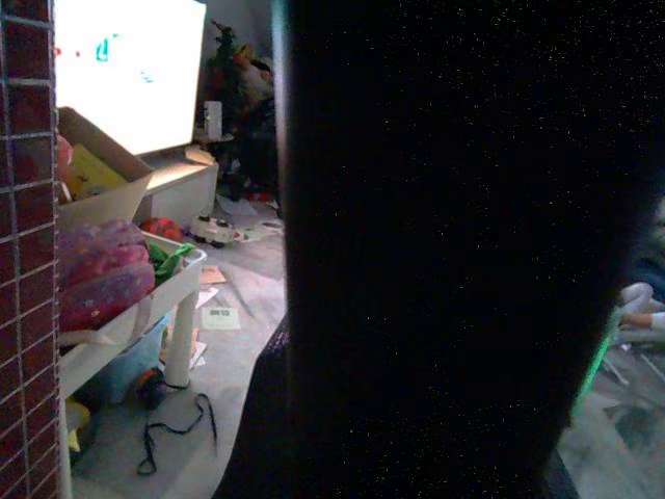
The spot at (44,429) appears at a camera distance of 0.546 meters.
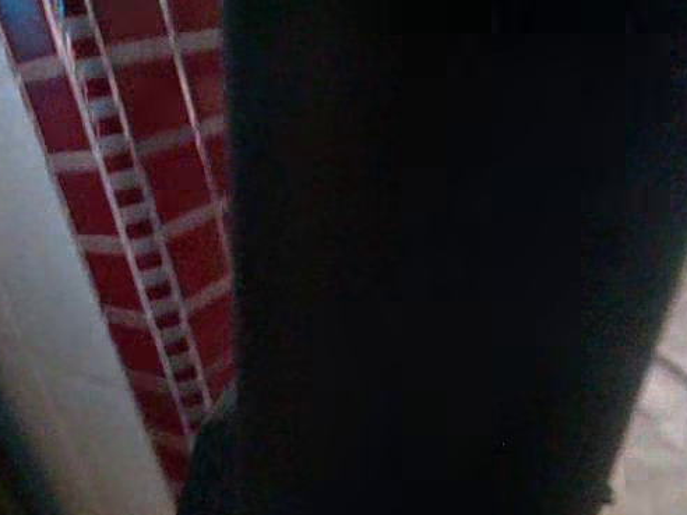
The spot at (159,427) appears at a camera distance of 0.356 meters.
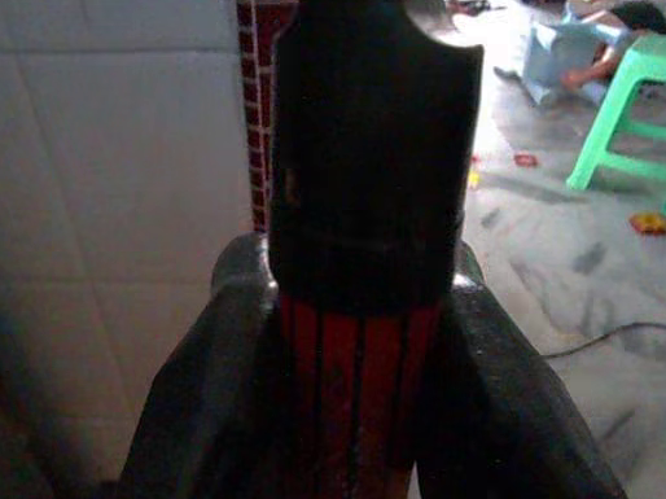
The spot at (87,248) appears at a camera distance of 0.512 meters.
